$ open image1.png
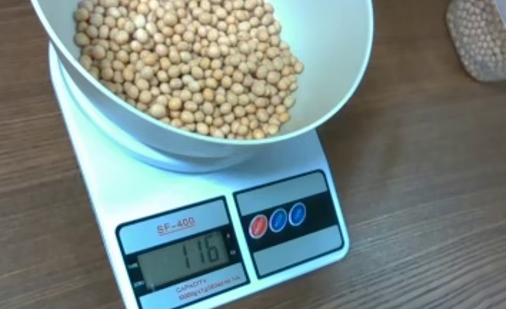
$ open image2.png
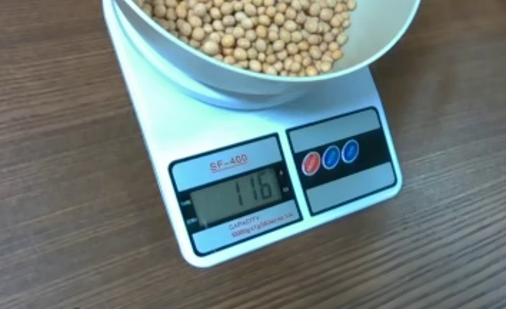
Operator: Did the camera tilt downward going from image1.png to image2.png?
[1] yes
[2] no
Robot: 1
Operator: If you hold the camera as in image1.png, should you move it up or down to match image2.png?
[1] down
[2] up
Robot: 1
